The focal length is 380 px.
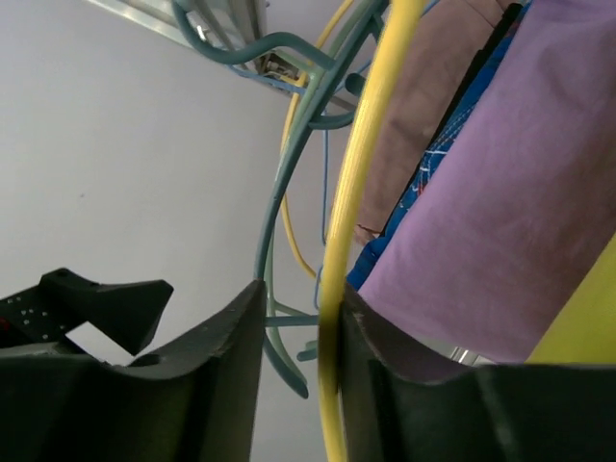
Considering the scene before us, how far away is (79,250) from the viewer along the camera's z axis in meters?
0.561

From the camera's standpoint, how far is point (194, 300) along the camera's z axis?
60.0cm

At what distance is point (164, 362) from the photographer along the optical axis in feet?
0.237

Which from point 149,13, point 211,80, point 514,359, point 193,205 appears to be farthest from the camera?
point 193,205

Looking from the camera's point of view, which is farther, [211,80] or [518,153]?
[211,80]

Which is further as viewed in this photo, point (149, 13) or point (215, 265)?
point (215, 265)

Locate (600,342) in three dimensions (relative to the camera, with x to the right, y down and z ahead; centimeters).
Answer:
(9.1, 3.4, 11.7)

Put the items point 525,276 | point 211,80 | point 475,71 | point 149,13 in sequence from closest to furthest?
1. point 525,276
2. point 475,71
3. point 149,13
4. point 211,80

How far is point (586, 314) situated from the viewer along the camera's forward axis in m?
0.124

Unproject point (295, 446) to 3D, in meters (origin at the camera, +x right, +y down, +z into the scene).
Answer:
(-0.023, 0.414, 0.731)

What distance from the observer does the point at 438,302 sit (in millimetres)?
226

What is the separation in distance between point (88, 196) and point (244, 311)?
532mm

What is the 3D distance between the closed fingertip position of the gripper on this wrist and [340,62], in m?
0.115

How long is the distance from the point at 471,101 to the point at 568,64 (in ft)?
0.261

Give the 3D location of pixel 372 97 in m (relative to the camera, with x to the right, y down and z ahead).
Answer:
(0.016, -0.034, 0.094)

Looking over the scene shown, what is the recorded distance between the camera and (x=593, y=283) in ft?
0.418

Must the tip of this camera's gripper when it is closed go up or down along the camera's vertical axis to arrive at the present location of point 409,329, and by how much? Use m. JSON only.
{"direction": "down", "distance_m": 0.040}

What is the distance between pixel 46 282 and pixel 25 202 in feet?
1.046

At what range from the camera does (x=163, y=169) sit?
530 millimetres

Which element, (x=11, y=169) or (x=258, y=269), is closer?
(x=258, y=269)

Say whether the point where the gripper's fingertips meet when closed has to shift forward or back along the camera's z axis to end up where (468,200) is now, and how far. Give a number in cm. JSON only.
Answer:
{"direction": "forward", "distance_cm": 5.4}

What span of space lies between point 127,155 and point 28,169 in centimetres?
14.1

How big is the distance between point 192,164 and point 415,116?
30.9cm

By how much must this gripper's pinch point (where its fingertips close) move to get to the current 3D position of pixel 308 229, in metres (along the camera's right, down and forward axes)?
(0.005, -0.027, 0.426)

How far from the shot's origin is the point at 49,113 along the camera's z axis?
1.637 feet

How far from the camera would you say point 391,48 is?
0.292 feet

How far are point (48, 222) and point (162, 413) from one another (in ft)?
2.025
